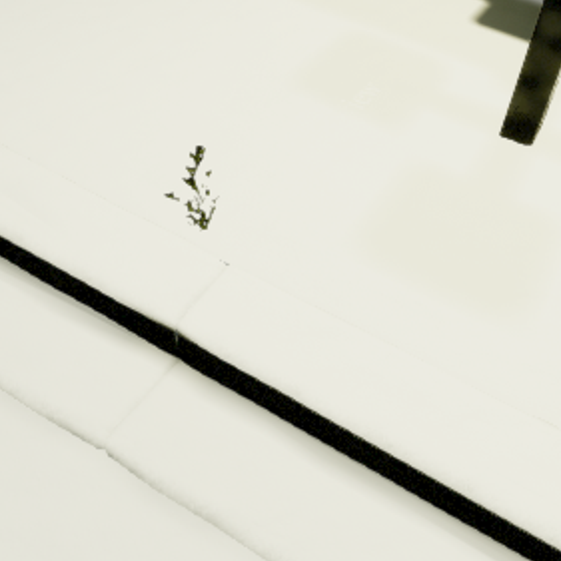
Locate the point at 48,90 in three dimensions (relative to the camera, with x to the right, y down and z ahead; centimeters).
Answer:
(-116, -98, 333)

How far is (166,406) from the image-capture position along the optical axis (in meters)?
2.49

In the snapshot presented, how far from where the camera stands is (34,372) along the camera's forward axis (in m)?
2.57

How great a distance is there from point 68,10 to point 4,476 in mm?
2668

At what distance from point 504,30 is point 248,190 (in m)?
2.27

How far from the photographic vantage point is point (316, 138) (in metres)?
3.15

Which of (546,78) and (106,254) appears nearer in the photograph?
(106,254)

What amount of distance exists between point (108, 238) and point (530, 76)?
2.07 metres

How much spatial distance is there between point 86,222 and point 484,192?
177 centimetres

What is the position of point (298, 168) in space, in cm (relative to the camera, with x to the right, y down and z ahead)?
(9, -54, 301)

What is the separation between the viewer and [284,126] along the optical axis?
3.21m

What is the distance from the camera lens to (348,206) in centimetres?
287

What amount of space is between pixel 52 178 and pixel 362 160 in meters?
1.39

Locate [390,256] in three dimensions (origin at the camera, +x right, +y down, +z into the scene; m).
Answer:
(0.47, -0.11, 2.68)

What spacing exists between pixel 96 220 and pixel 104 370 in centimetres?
60

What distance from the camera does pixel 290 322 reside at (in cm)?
245

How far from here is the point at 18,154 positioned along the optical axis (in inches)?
118

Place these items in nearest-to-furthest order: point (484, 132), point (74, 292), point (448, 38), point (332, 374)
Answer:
1. point (332, 374)
2. point (74, 292)
3. point (484, 132)
4. point (448, 38)

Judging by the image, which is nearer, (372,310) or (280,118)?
(372,310)

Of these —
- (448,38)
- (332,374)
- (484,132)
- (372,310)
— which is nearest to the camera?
(332,374)

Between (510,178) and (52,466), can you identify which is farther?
(510,178)

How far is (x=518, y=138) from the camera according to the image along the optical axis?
10.4ft

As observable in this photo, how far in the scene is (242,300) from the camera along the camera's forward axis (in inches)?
98.7
